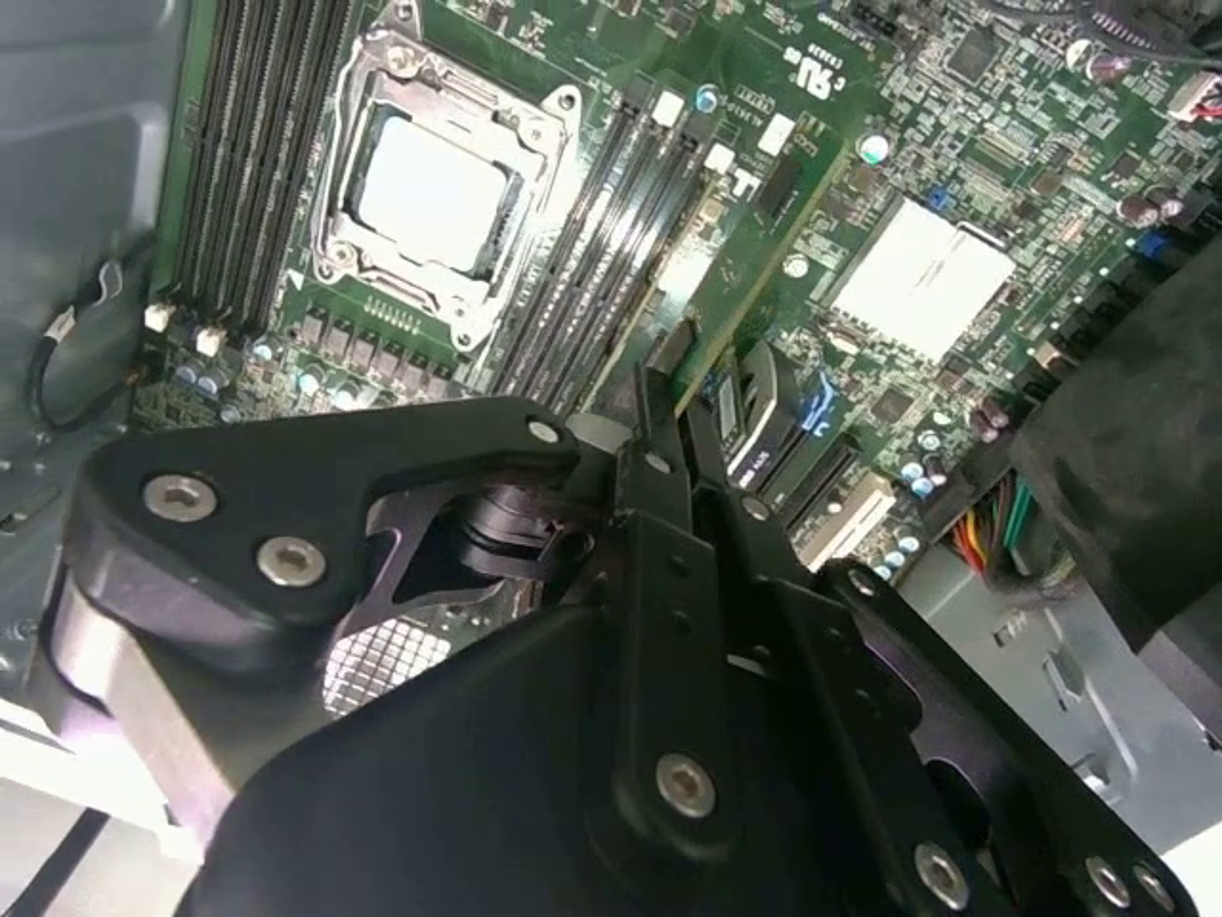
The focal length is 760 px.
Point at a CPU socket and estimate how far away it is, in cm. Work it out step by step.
Location: (447, 167)
Edge pixels: (376, 287), (481, 77)
Apparent size = √((481 - 376)² + (287 - 77)²) = 235 px
Physical size ≈ 8.2 cm
Distance = focal length × physical size / apparent size = 760 × 8.2 / 235 = 26.5 cm
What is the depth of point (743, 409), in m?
0.232
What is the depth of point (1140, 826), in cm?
19.0
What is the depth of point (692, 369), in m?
0.161
